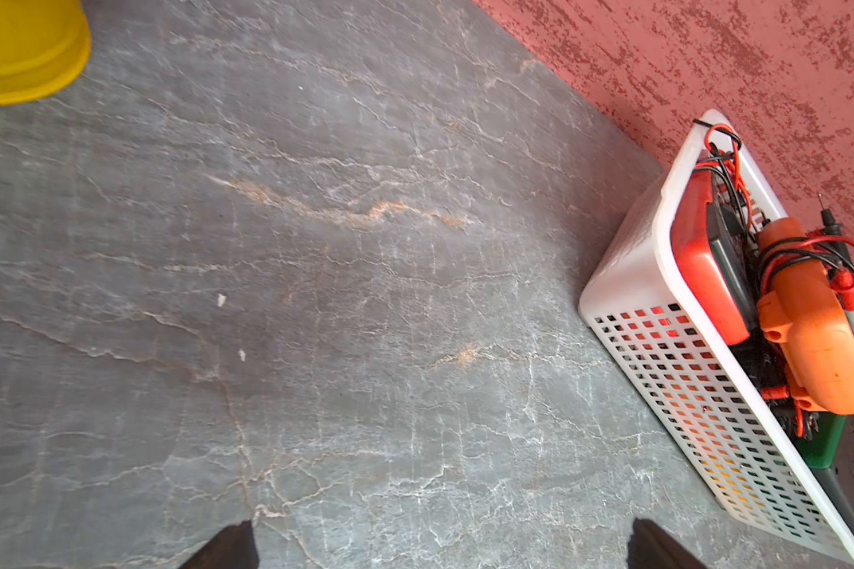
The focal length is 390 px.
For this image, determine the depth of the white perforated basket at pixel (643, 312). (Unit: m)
0.289 metres

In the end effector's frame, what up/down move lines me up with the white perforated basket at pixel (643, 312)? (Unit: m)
down: 0.036 metres

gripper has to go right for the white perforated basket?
yes

